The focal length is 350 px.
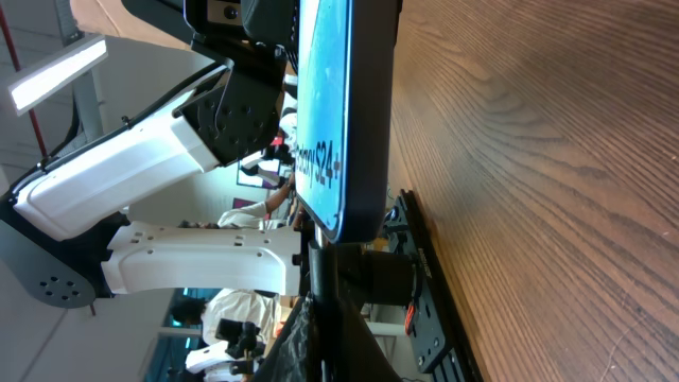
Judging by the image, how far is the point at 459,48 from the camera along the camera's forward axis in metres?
0.43

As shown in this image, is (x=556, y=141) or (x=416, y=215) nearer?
(x=556, y=141)

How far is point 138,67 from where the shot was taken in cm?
317.9

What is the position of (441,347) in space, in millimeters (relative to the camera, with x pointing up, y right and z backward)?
(-150, 100, -324)

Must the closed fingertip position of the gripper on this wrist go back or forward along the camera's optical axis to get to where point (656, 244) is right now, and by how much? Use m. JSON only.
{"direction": "forward", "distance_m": 0.092}

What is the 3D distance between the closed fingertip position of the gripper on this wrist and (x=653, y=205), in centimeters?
20.4

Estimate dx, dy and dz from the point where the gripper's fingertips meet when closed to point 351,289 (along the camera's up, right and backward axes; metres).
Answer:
(-0.074, 0.017, -0.282)

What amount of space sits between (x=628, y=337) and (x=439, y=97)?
1.134 feet

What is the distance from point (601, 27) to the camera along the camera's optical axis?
9.47 inches

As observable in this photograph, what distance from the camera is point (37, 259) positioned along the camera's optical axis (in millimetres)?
308

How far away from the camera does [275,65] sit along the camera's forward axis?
9.73 inches

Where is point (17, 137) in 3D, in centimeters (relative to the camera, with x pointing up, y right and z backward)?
(42.6, -260.8, -278.8)

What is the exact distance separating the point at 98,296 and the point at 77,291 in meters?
0.02

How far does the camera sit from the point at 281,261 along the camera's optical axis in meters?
0.35

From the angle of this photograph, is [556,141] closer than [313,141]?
No

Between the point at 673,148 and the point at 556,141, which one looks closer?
the point at 673,148

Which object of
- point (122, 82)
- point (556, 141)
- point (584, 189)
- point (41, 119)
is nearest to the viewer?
point (584, 189)

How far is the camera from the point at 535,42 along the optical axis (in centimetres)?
30.2

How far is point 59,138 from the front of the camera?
3069mm

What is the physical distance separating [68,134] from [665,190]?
3.93m

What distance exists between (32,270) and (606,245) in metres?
0.46

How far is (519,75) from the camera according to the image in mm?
317

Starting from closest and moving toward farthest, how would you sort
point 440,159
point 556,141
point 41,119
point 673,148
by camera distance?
1. point 673,148
2. point 556,141
3. point 440,159
4. point 41,119

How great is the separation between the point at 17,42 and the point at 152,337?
9.838 feet

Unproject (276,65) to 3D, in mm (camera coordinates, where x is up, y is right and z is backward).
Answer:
(90, -43, -248)

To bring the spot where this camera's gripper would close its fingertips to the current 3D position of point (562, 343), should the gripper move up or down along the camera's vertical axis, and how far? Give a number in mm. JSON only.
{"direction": "down", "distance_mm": 70}

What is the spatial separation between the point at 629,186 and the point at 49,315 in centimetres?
431.5
